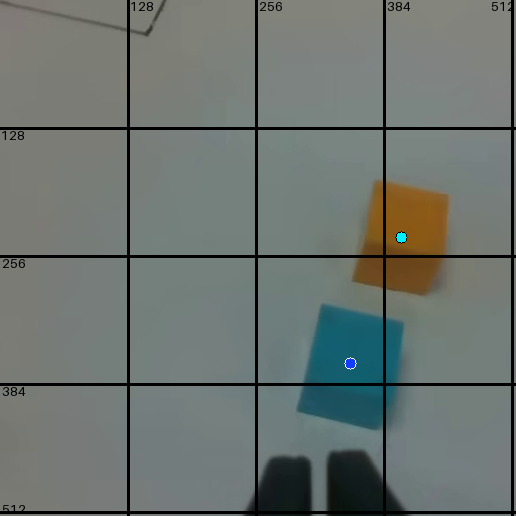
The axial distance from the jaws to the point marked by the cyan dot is 26.8 centimeters.
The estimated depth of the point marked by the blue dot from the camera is 34.7 centimeters.
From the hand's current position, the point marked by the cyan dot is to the right.
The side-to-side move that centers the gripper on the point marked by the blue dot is 2.8 centimeters right.
